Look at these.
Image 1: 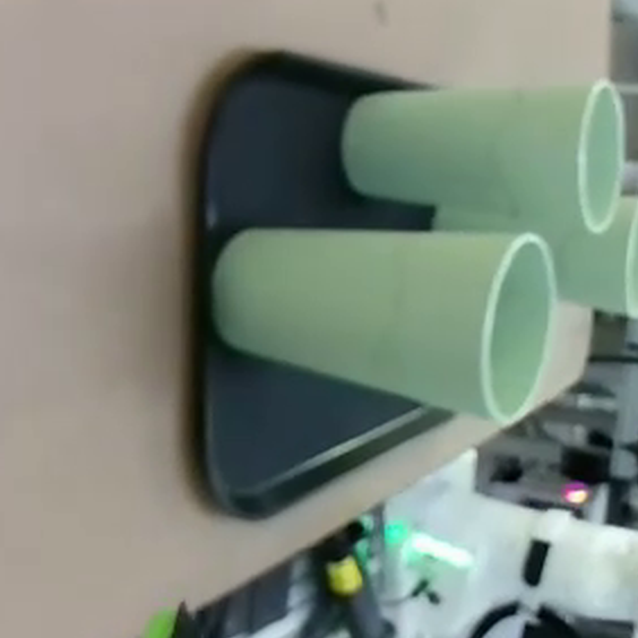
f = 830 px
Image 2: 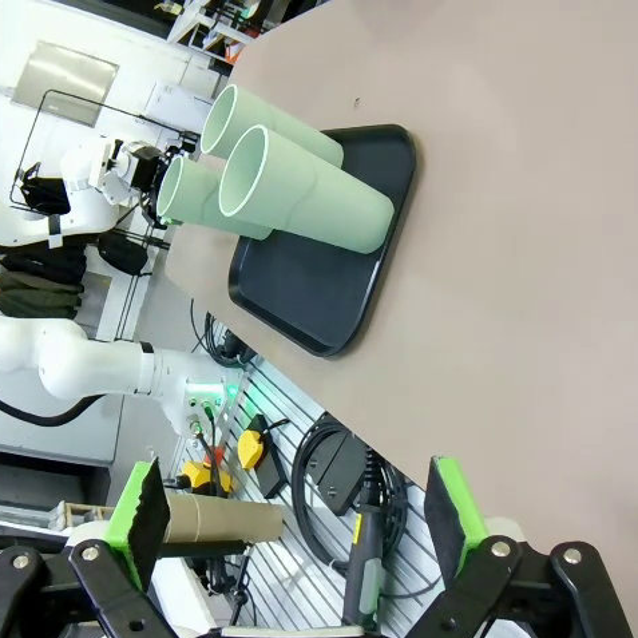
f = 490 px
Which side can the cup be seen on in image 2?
Left
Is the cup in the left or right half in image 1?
Right
